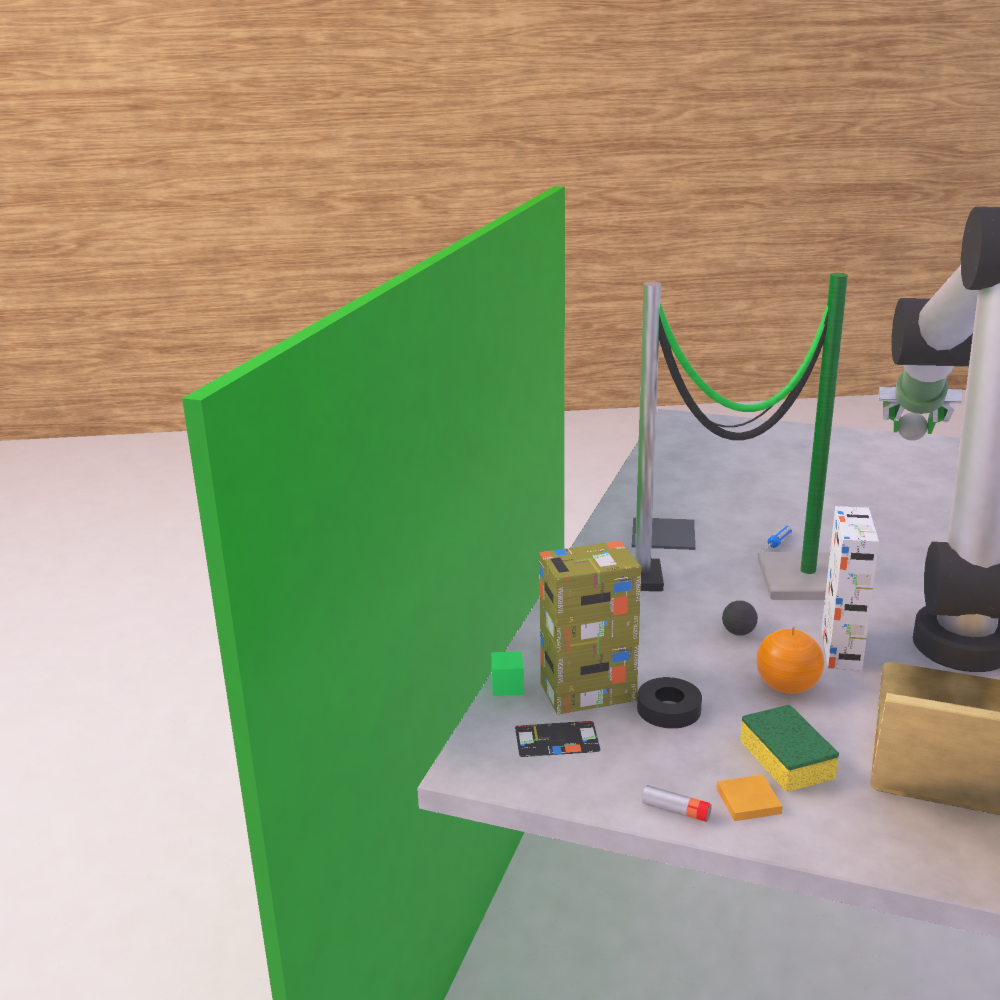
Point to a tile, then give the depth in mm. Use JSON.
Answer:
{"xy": [670, 533], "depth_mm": 1628}

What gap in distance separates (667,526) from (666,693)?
0.43 m

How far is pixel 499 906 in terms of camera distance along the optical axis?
210.5cm

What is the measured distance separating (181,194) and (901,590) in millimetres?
3271

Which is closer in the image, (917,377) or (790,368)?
(917,377)

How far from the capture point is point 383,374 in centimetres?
138.2

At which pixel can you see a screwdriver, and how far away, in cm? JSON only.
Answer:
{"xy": [778, 537], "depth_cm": 158.5}

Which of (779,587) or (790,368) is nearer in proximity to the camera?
(779,587)

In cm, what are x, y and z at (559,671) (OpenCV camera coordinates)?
(6.4, 18.6, 121.8)

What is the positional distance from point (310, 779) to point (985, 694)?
0.77 meters

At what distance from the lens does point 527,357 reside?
1922 mm

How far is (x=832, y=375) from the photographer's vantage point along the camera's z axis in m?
1.37

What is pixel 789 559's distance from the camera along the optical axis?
1.53 meters

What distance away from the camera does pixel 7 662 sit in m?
2.91

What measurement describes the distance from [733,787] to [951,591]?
0.37 m

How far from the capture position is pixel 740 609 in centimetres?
136.1

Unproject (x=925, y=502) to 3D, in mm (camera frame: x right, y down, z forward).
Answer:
(647, 4, 1713)

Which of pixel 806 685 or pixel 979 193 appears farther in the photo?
pixel 979 193

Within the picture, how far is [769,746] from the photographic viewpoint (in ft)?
3.71
